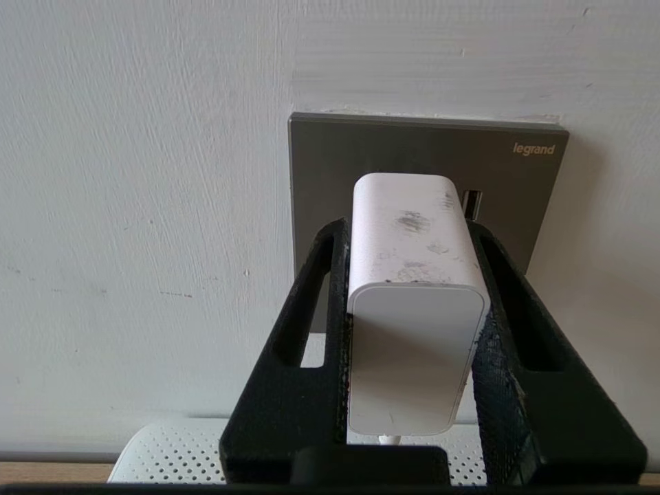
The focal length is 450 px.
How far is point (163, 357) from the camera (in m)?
0.197
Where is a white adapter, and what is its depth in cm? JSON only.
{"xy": [418, 304], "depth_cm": 9.4}
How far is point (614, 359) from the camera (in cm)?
19.8
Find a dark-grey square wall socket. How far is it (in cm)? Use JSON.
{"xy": [498, 157], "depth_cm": 13.5}
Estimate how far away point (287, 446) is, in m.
0.067
